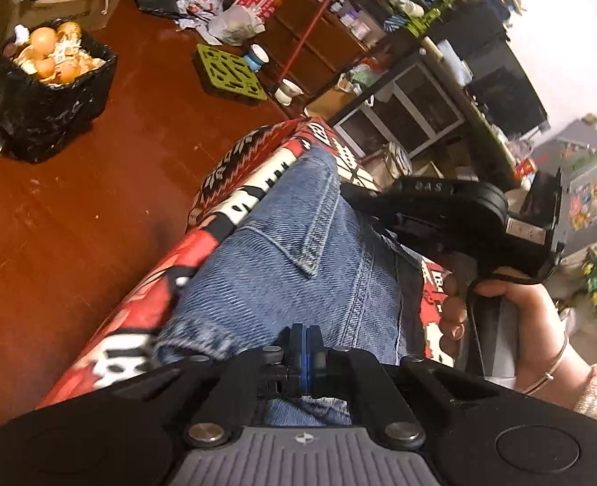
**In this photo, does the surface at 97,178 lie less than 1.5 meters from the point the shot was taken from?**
yes

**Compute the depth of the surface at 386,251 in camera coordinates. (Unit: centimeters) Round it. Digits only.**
27

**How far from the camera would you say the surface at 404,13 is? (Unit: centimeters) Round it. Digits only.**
133

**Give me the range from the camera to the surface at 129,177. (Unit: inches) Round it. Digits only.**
31

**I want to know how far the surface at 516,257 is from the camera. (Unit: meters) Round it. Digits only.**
0.20

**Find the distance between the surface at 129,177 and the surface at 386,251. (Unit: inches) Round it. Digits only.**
29

